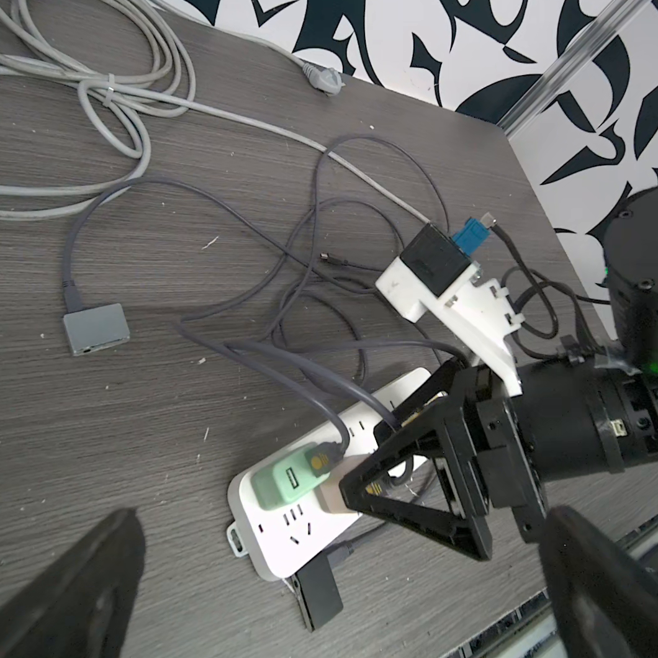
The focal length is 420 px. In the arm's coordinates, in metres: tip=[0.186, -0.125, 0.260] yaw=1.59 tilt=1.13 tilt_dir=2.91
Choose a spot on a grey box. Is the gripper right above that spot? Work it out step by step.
Grey box: pixel (97, 329)
Going straight down, the gripper lands at: (158, 578)
Gap right in the image ≈ -0.080 m
Gap up in the image ≈ 0.147 m
Image right, in the arm's axes = (cos(yaw), sin(yaw)) = (cos(1.59), sin(1.59)) = (-0.019, 1.000)
Image up, in the arm's axes = (-sin(yaw), cos(yaw)) = (-1.000, -0.019)
Move = gap right × image right + gap up × image up = -0.080 × (-0.019, 1.000) + 0.147 × (-1.000, -0.019) = (-0.145, -0.083) m
New position = tip + move = (0.186, -0.125) + (-0.145, -0.083) = (0.041, -0.208) m
Distance to move = √((-0.145)² + (-0.083)²) = 0.167 m
Lined up (within 0.02 m)? 0.167 ≥ 0.02, so no
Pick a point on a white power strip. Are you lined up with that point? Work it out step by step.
White power strip: pixel (283, 536)
Going straight down, the gripper lands at: (158, 578)
Gap right in the image ≈ 0.074 m
Gap up in the image ≈ 0.025 m
Image right, in the arm's axes = (cos(yaw), sin(yaw)) = (cos(1.59), sin(1.59)) = (-0.019, 1.000)
Image up, in the arm's axes = (-sin(yaw), cos(yaw)) = (-1.000, -0.019)
Move = gap right × image right + gap up × image up = 0.074 × (-0.019, 1.000) + 0.025 × (-1.000, -0.019) = (-0.026, 0.074) m
New position = tip + move = (0.186, -0.125) + (-0.026, 0.074) = (0.160, -0.051) m
Distance to move = √((-0.026)² + 0.074²) = 0.078 m
Lined up (within 0.02 m)? 0.078 ≥ 0.02, so no
